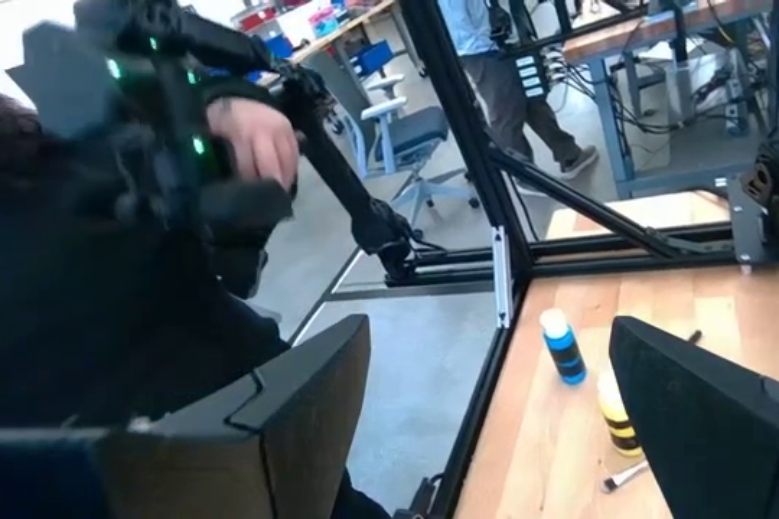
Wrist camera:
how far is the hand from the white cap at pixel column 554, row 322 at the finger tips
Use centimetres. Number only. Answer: 44
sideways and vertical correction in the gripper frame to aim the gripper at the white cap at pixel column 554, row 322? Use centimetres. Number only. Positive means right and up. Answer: (11, -20)
